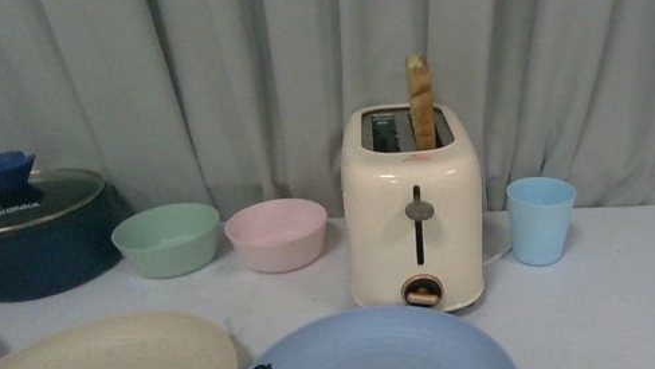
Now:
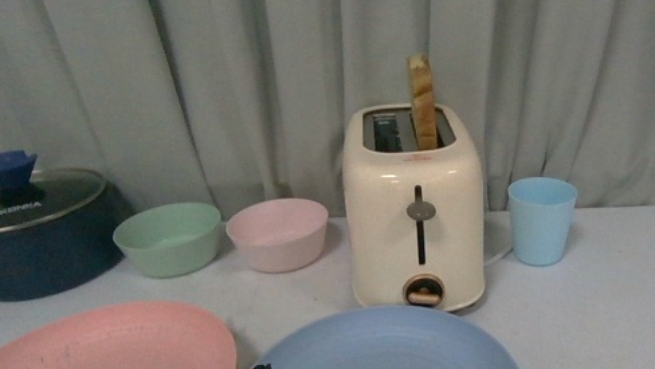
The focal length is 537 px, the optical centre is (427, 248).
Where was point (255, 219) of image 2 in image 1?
[254, 219]
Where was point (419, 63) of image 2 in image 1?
[417, 64]
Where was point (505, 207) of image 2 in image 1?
[504, 207]
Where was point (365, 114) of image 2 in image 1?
[364, 114]
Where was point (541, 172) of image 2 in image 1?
[540, 172]
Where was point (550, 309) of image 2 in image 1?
[549, 309]
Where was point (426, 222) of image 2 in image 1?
[424, 222]
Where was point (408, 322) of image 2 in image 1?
[407, 323]
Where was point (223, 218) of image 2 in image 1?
[222, 218]
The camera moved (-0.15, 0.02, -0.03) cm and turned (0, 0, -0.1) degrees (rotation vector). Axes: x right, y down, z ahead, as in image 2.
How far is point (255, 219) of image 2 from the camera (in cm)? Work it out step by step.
In image 1: (254, 219)
Lens distortion: small
Corrected for the turn = (254, 219) rotated by (0, 0, 0.1) degrees = (254, 219)
Disparity in x = 254 − 255 = -1 px, too small to triangulate
Depth ≈ 66.1 cm
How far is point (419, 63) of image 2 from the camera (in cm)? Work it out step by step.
In image 1: (417, 64)
Lens distortion: small
Corrected for the turn = (417, 64) rotated by (0, 0, 0.1) degrees = (417, 64)
Disparity in x = 417 − 419 = -2 px, too small to triangulate
Depth ≈ 50.5 cm
